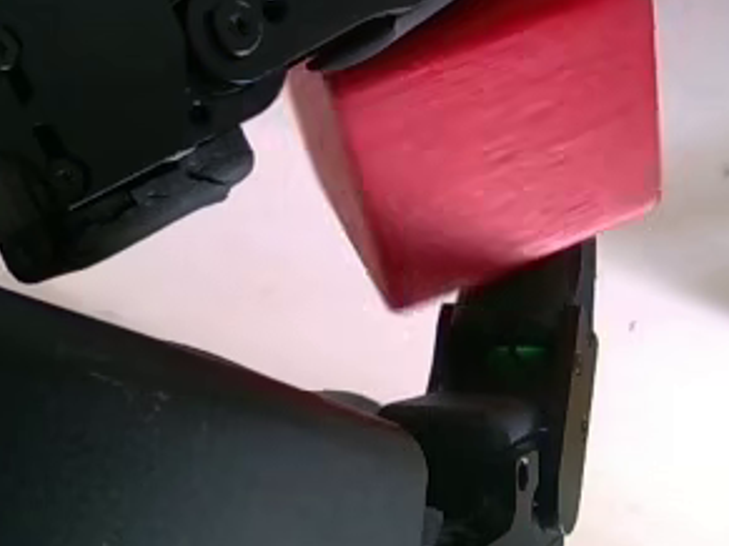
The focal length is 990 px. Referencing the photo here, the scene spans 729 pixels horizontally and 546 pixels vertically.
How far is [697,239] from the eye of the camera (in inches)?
11.06

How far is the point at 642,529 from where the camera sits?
709mm

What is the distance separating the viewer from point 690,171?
24.8cm

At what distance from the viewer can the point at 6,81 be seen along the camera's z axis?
7.9 cm

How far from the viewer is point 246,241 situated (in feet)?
1.293

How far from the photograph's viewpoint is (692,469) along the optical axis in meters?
0.516
